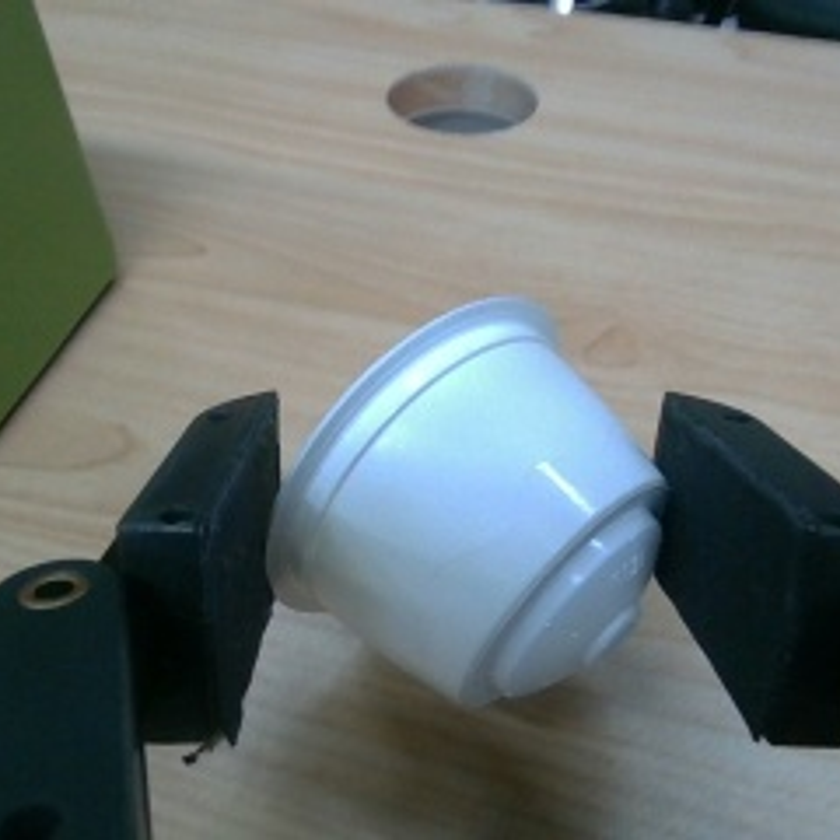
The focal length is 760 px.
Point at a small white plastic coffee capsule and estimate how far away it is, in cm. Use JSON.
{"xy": [467, 530], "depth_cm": 7.7}
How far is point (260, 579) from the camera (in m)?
0.087
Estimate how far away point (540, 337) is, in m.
0.090
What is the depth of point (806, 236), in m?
0.200
